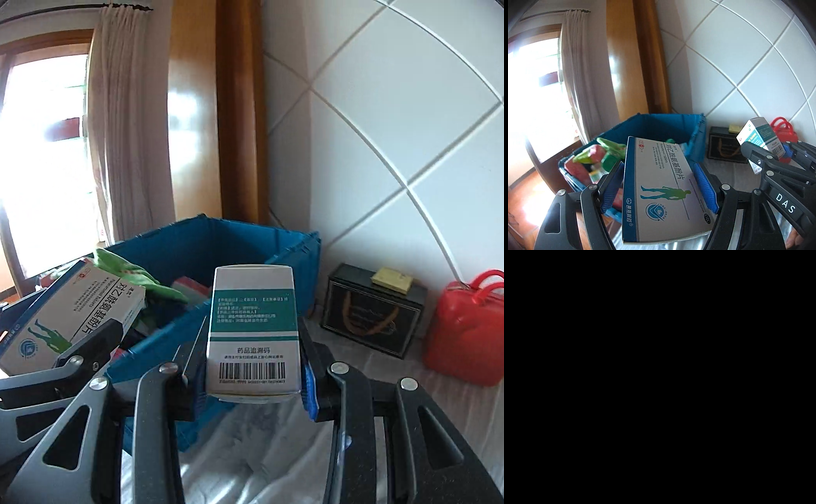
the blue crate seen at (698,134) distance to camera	384 millimeters
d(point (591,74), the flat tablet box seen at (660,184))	1496 millimeters
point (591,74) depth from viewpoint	1119 millimeters
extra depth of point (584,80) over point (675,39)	456 millimeters
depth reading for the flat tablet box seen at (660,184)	91 millimeters
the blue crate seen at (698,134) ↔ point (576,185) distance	395 millimeters
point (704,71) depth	607 millimeters
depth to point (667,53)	659 millimeters
